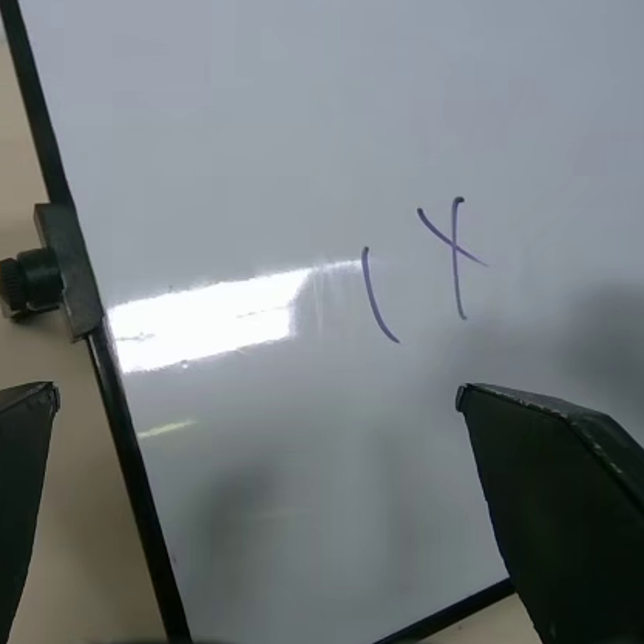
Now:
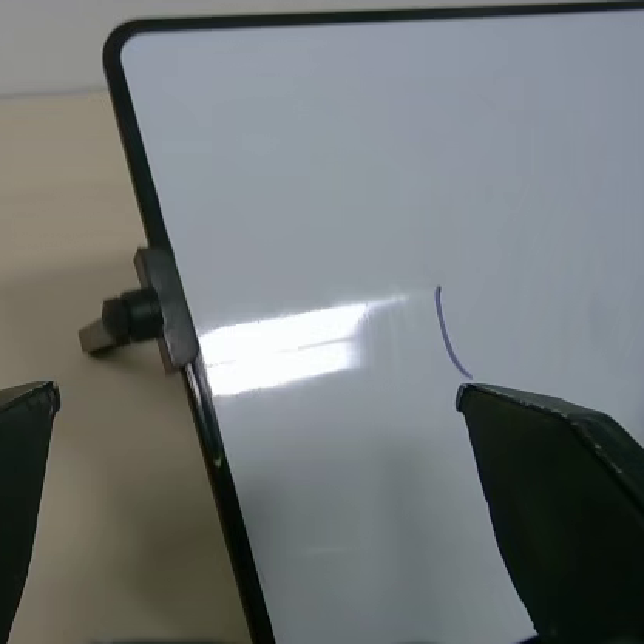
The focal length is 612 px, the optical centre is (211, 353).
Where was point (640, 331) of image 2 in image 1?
[573, 293]
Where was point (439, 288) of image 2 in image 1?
[366, 248]
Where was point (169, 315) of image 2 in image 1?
[69, 279]
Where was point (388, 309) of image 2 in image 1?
[311, 273]
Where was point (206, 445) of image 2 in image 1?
[113, 420]
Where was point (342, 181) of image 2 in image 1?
[264, 133]
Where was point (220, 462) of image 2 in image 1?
[128, 439]
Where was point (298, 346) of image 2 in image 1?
[214, 312]
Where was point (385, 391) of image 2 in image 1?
[307, 359]
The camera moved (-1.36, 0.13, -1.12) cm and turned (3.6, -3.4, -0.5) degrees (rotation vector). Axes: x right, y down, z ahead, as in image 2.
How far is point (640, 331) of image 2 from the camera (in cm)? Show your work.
In image 1: (573, 293)
Lens distortion: too large to triangulate
Estimated depth ≈ 19.8 cm
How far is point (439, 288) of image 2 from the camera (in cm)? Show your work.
In image 1: (366, 248)
Lens distortion: small
Without the rotation = (366, 248) rotated by (-3.6, 3.4, 0.5) degrees = (405, 287)
Disparity in x = 405 - 439 = -34 px
Pixels from centre = 405 - 211 = 194 px
Depth = (focal length * move right - pixels from centre * move ahead) / disparity = (612 * (-1.36) - 194 * (-1.12)) / (-34) = (-832.32 - (-217.28)) / (-34) = -615.04 / (-34) = 18.1 cm
